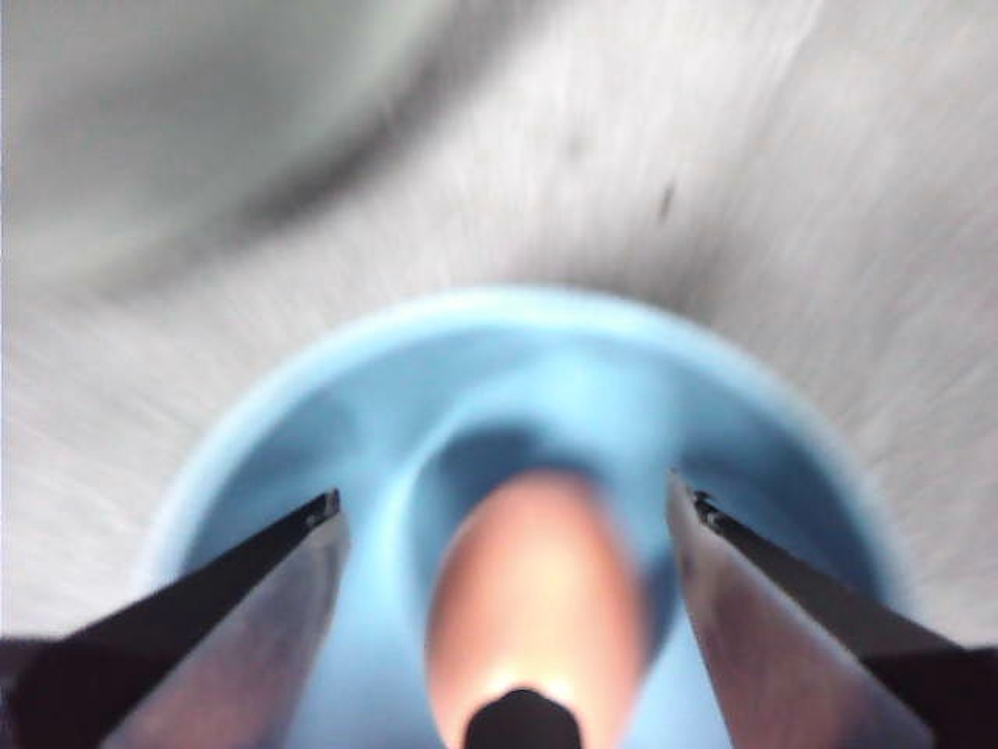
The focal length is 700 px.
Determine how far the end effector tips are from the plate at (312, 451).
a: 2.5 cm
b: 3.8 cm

b

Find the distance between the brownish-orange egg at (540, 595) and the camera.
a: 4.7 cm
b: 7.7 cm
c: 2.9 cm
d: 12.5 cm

d

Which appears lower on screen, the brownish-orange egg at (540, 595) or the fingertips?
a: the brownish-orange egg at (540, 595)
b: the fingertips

a

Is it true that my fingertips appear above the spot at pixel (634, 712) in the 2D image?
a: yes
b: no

a

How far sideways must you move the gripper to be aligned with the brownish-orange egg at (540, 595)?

0.5 cm to the right

